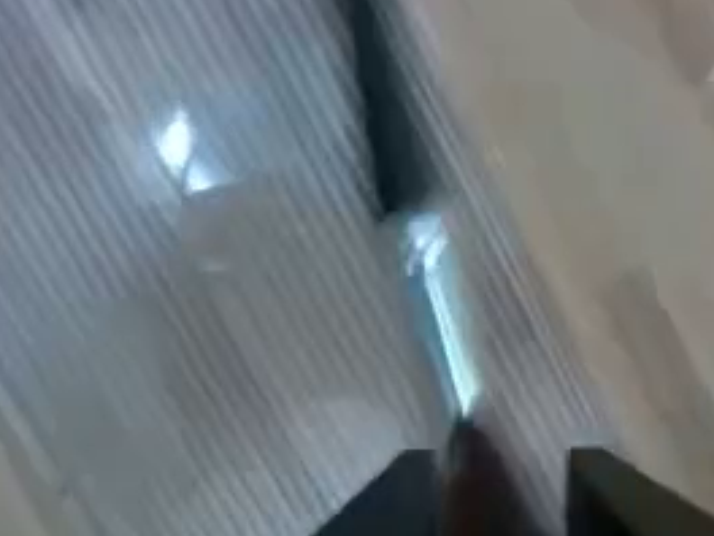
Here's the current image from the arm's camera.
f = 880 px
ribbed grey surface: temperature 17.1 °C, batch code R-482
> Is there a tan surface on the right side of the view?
Yes, a tan surface fills the right side.
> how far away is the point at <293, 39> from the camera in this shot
19.1 cm
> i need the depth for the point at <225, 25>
19.2 cm
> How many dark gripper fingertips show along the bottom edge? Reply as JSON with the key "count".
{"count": 2}
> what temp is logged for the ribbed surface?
17.1 °C
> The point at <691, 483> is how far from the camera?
19.9 cm
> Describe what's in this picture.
A blurry close-up shows a grey ribbed surface with a dark slot and a shiny pale-blue strip, a tan surface on the right, and dark gripper tips at the bottom.
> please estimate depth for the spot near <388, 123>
19.3 cm
